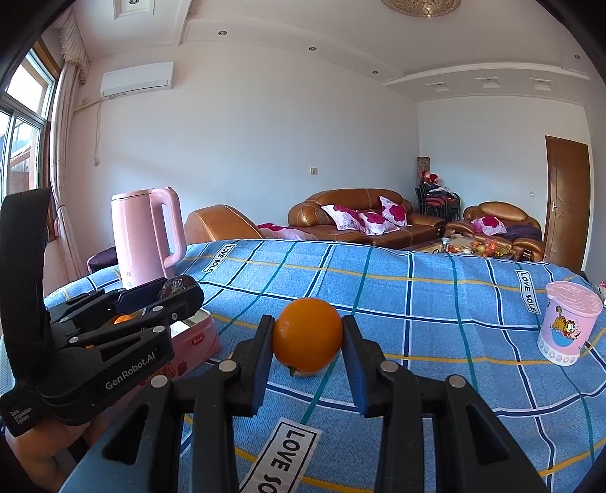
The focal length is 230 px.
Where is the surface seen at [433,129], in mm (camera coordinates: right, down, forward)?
(2415, -2475, 3388)

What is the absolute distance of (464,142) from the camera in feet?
9.72

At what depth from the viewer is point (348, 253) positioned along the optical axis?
423mm

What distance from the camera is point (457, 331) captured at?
0.811ft

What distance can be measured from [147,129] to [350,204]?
2.49m

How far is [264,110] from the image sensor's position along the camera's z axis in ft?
7.28

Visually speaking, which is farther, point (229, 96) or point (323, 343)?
point (229, 96)

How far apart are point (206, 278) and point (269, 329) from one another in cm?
38.2

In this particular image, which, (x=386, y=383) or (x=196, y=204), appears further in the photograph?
(x=196, y=204)

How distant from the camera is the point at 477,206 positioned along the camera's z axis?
2.86 meters

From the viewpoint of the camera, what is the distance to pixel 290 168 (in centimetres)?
258.1

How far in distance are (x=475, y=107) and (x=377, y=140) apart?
2079 millimetres

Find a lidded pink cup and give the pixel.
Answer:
(568,326)

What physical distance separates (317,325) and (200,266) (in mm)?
451

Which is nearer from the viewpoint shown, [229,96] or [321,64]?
[229,96]

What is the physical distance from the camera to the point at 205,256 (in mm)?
511

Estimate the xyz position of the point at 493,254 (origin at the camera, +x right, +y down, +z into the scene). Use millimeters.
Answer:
(1479, -52, 1391)

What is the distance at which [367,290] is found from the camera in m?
0.35
